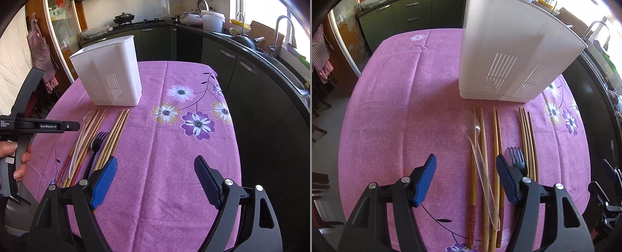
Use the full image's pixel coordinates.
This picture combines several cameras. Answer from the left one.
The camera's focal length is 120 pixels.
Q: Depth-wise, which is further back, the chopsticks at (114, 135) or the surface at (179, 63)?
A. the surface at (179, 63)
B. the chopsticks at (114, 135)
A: A.
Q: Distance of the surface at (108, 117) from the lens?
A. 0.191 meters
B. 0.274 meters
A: B.
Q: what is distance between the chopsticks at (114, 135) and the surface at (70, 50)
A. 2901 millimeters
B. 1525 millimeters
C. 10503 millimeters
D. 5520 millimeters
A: B.
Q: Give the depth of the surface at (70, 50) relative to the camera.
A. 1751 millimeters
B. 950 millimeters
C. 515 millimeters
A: B.
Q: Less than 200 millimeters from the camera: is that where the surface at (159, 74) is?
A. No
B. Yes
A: A.
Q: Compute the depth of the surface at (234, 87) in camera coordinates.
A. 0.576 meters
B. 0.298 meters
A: A.
